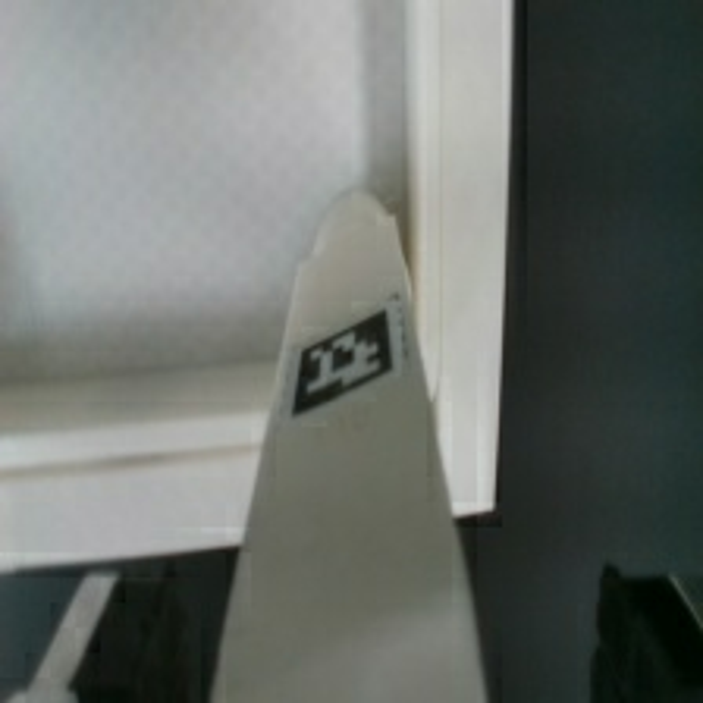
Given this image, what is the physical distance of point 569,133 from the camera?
18.3 centimetres

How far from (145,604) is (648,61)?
7.43 inches

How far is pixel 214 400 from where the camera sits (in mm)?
179

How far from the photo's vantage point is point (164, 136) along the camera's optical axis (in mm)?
174

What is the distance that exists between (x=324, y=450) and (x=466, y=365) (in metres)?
0.092

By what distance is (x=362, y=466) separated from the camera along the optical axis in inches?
3.24

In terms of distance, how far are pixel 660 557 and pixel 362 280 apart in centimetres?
18.2

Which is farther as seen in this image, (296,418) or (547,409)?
(547,409)

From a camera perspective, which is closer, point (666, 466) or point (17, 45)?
point (17, 45)

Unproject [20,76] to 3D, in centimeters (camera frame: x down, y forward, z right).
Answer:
(-5.1, 16.7, -11.3)

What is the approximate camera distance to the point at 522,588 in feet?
0.743

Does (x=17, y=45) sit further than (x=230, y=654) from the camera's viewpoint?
Yes

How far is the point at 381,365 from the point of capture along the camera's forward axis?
10.1cm

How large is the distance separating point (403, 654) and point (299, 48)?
0.450 feet

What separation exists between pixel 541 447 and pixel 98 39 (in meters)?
0.189

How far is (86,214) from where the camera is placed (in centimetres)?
17.8

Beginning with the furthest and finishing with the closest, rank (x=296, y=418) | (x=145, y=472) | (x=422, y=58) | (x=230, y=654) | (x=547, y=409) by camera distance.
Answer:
(x=547, y=409)
(x=145, y=472)
(x=422, y=58)
(x=296, y=418)
(x=230, y=654)

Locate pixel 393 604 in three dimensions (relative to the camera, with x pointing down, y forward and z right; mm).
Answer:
(19, 64, 5)

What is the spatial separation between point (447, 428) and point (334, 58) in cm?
8.2

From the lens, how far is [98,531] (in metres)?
0.175

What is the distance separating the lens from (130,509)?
0.571ft

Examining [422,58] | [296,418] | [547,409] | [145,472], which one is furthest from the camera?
[547,409]

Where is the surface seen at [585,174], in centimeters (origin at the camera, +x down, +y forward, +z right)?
(-3.6, 18.6, 8.6)
